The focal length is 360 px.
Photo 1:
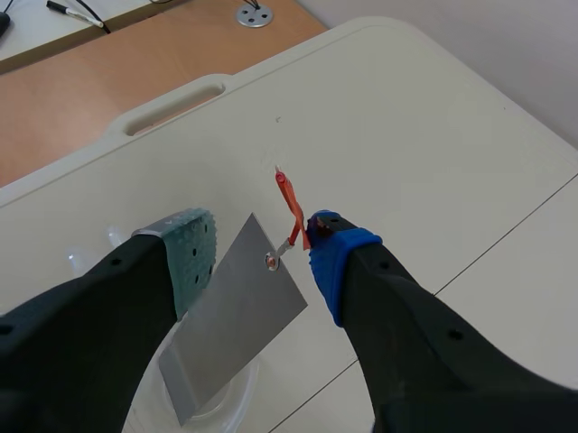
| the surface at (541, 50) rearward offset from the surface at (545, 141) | 104 millimetres |
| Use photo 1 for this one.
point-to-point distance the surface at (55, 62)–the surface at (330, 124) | 623 millimetres |
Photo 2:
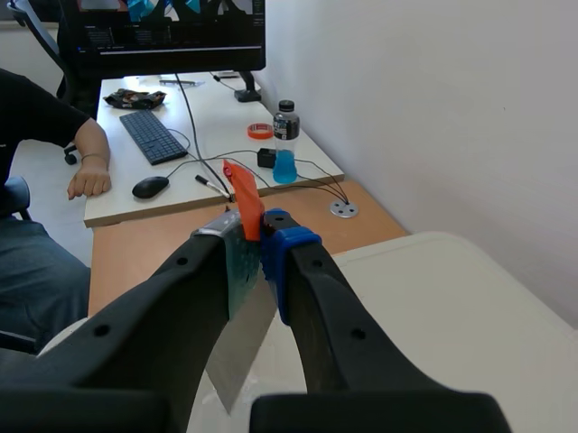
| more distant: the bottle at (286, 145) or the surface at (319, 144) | The surface at (319, 144) |
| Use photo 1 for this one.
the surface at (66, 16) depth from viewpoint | 702 millimetres |
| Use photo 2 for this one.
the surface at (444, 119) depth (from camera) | 681 millimetres |
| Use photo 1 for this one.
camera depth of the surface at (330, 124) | 327 millimetres |
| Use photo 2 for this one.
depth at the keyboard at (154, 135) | 1177 millimetres |
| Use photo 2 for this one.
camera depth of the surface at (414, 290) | 424 millimetres |
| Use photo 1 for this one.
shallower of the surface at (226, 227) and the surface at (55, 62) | The surface at (226, 227) |
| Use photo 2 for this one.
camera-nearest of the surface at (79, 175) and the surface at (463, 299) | The surface at (463, 299) |
